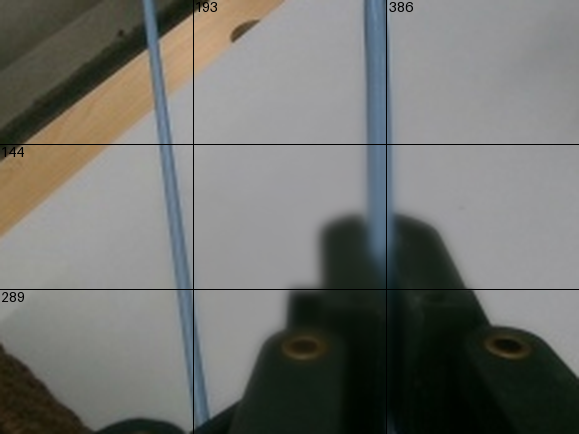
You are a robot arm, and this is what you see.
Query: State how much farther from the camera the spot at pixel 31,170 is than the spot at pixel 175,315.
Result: Around 4 inches deeper.
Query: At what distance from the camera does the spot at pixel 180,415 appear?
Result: About 13 inches from the camera.
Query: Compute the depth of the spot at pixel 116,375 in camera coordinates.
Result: Its depth is about 14 inches.
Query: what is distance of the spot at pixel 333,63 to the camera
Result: That's 19 inches.
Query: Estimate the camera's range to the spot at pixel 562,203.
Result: Roughly 15 inches from the viewpoint.
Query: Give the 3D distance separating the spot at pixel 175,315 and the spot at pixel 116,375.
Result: Close to 2 inches.
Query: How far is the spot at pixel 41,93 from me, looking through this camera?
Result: It's about 56 inches away.
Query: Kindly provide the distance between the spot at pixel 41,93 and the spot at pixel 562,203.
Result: About 54 inches.
